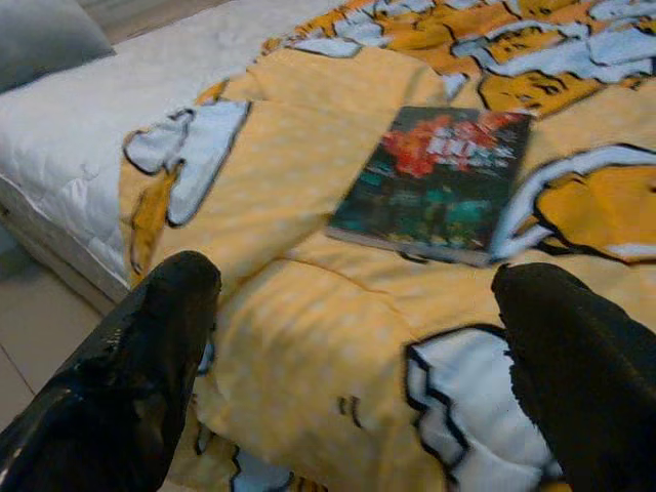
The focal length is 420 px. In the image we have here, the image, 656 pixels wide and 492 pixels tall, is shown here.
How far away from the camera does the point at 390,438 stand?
278 millimetres

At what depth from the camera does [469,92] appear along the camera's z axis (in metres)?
0.488

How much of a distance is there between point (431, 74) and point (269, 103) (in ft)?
0.659

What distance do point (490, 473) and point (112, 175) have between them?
0.610 metres

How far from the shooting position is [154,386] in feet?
0.216

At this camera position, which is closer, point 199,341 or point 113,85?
point 199,341

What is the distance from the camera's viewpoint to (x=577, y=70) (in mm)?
489

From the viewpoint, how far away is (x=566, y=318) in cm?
7.4

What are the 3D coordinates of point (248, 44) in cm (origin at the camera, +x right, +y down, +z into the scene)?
(-19.1, -47.6, 98.8)

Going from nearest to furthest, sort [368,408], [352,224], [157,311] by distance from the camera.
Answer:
[157,311], [368,408], [352,224]

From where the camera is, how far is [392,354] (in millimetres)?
281

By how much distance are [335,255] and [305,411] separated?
0.125m

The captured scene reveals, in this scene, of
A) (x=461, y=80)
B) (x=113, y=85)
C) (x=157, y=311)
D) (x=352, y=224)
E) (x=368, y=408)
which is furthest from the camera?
(x=113, y=85)

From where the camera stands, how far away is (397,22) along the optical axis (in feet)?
2.685

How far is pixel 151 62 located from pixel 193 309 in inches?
45.67

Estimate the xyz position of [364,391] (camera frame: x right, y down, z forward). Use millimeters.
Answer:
(25, 101, 286)

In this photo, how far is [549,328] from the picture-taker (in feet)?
0.260

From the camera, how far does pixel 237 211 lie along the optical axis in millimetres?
383

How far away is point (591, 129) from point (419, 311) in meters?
0.256

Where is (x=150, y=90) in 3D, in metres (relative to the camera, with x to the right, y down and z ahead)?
(-0.372, -0.319, 0.863)

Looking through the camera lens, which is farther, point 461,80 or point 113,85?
point 113,85

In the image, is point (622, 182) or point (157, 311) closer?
point (157, 311)

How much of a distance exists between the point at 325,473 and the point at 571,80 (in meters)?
0.486
